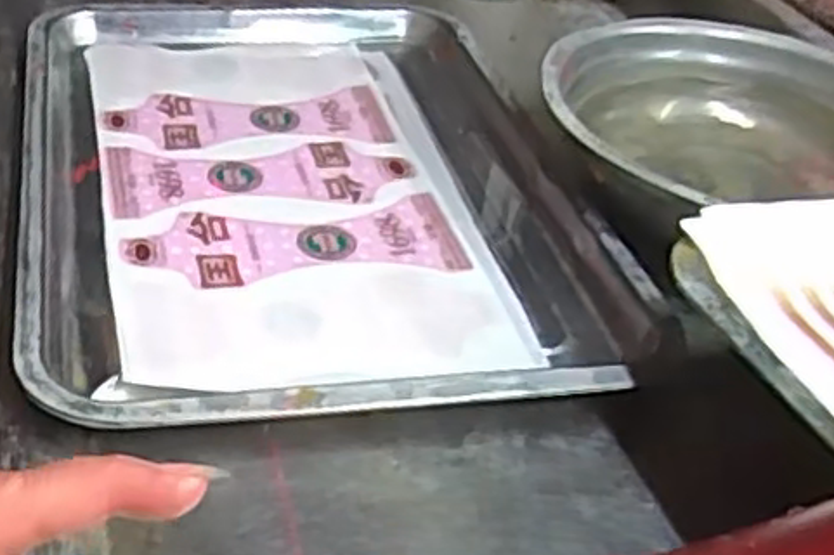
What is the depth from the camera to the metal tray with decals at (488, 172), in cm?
52.1
